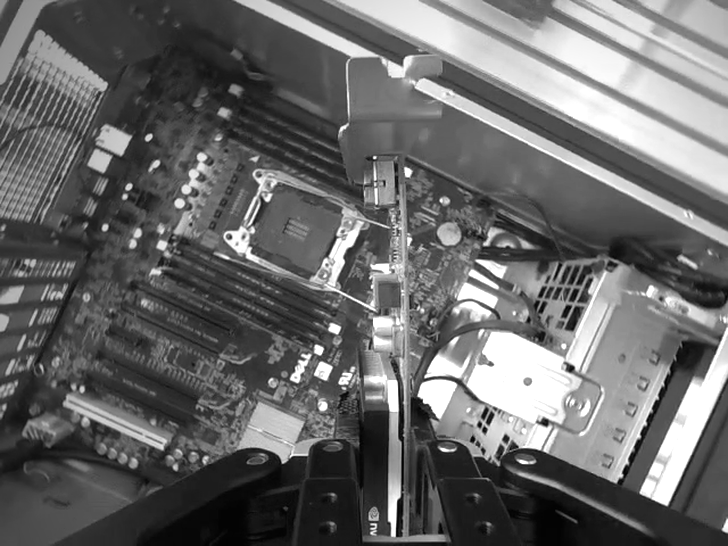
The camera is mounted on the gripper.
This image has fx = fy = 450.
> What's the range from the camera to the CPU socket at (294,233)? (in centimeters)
36.3
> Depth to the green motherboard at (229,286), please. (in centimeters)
36.1
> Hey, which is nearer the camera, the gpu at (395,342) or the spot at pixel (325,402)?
gpu at (395,342)
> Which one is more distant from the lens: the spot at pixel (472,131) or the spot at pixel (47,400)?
spot at pixel (47,400)
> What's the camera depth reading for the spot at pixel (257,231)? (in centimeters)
36.1
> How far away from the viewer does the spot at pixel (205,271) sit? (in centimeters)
36.0
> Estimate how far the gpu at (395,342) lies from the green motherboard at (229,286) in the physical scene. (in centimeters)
24.5
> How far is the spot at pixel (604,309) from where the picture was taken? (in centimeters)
29.4
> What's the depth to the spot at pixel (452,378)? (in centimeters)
37.8
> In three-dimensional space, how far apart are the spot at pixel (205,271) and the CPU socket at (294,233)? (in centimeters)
7.7
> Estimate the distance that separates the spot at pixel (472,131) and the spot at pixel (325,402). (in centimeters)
23.5
